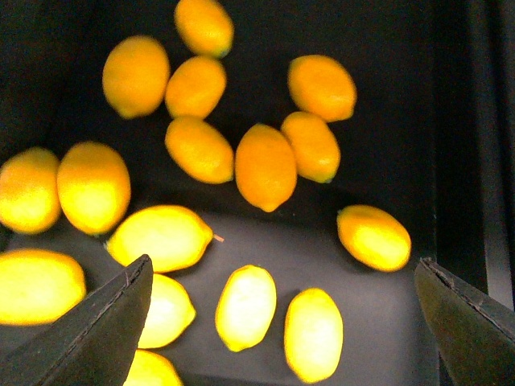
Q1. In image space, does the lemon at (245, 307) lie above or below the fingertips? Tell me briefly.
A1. In the 2D image, the lemon at (245, 307) is below the fingertips.

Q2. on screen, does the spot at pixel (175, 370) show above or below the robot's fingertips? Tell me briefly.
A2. In the frame, the spot at pixel (175, 370) is below the robot's fingertips.

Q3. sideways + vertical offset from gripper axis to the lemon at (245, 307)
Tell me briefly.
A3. That's 19 mm left and 149 mm down.

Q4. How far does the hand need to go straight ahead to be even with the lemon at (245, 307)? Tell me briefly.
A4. I'd say 114 mm.

